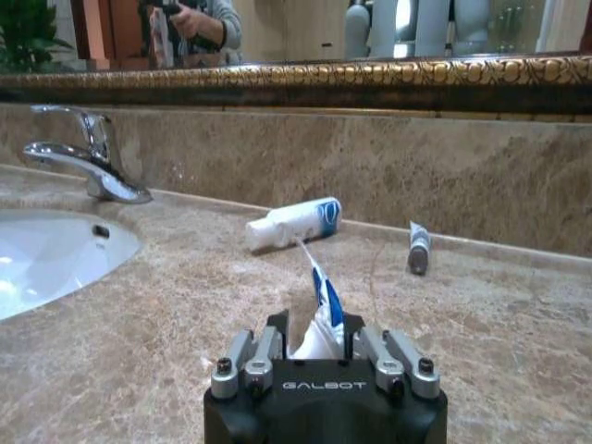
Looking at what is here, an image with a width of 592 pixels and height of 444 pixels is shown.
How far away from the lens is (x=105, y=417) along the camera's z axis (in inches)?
6.91

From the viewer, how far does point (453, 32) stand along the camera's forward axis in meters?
1.132

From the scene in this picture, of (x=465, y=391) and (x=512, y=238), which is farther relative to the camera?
(x=512, y=238)

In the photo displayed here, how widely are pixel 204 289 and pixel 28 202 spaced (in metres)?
0.491

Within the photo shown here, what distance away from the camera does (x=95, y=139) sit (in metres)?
0.535

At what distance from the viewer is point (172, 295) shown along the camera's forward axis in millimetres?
288

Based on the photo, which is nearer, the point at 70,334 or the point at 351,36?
the point at 70,334

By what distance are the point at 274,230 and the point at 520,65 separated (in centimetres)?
32.3

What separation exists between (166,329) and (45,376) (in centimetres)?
7.7

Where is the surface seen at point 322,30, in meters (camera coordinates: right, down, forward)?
(0.203, -1.349, 2.772)

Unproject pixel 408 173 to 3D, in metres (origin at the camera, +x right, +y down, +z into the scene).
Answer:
(0.154, -0.058, 0.432)

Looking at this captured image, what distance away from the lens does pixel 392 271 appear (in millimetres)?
339

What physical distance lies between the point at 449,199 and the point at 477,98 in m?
0.102

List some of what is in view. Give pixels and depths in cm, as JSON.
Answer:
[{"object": "smaller tube", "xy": [418, 248], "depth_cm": 33.4}, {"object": "white tube", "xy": [294, 224], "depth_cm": 38.4}, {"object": "chrome tap", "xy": [89, 166], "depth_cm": 52.1}]

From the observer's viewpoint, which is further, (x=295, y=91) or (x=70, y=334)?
(x=295, y=91)

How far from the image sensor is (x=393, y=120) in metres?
0.427

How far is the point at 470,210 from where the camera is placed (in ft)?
1.353

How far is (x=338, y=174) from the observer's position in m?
0.470
